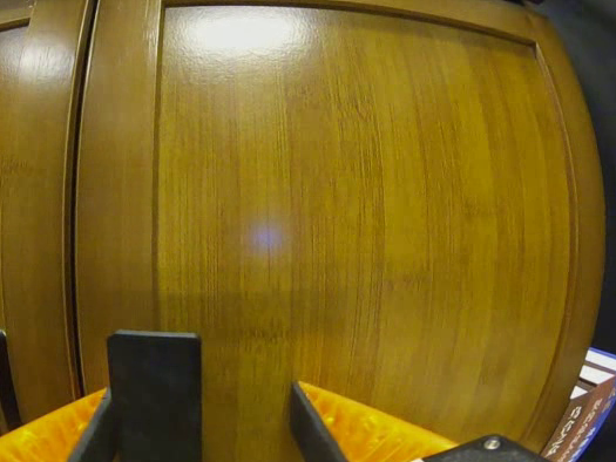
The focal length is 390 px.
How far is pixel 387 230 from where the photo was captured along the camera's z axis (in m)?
0.157

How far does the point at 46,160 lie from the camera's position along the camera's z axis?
0.128 metres

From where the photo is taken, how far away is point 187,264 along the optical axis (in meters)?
0.139

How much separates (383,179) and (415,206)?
2.0cm

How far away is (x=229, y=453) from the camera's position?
0.140m

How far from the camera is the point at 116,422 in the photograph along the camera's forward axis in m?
0.106

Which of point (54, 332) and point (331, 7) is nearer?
point (54, 332)

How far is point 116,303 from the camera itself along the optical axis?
0.435 ft

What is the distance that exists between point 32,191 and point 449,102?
0.198 m

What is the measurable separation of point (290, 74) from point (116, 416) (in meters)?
0.170

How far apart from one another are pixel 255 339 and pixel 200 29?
0.154 meters

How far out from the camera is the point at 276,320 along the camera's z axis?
14.7 cm

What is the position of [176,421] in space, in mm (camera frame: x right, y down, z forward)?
(-41, 78, 112)

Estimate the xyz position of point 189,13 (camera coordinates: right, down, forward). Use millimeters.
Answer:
(-47, -114, 140)

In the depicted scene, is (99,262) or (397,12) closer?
(99,262)

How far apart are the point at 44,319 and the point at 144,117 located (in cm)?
10.8

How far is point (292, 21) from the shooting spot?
15.0 cm

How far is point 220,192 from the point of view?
0.467 feet

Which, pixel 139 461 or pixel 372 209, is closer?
pixel 139 461

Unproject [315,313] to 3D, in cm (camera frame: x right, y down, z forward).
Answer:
(0.4, 3.8, 15.0)

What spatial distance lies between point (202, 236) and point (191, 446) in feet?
0.304
